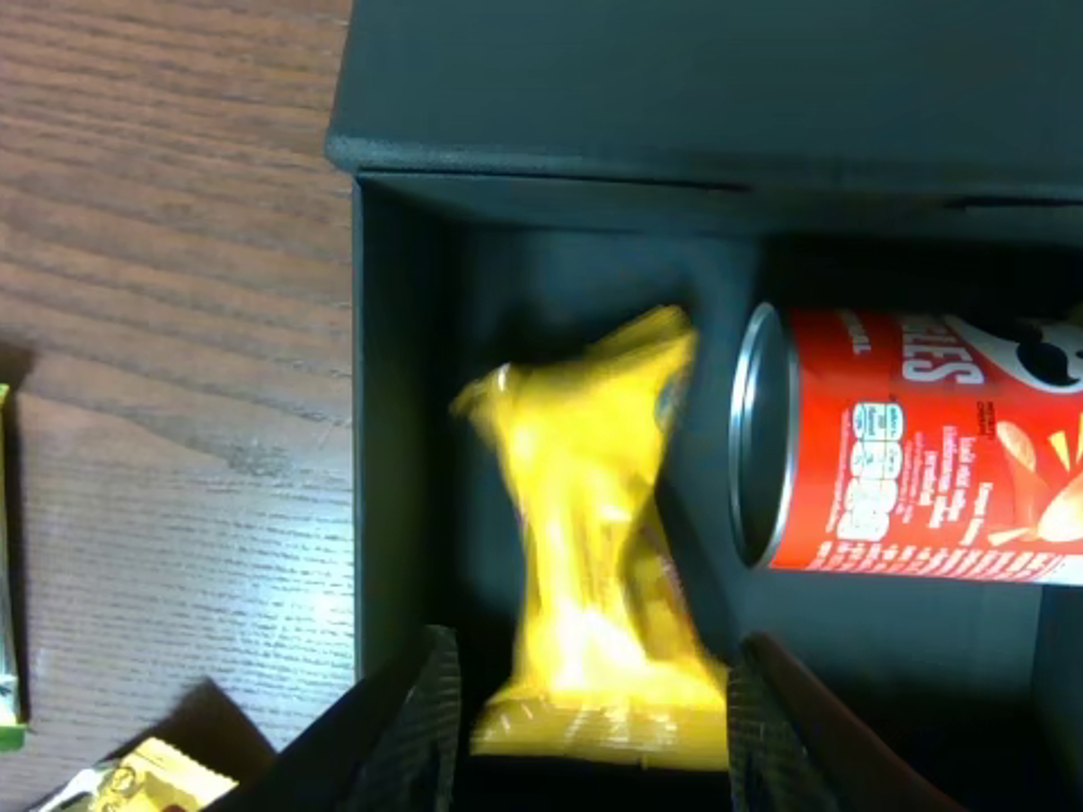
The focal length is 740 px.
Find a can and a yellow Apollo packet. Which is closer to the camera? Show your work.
Can: pixel (975, 449), depth ≈ 15.3 cm
Yellow Apollo packet: pixel (614, 695), depth ≈ 18.1 cm
Compare the depths: 15.3 < 18.1
Closer: can
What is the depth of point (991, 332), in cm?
16.4
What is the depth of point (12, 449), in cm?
22.8
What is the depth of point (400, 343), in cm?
17.3
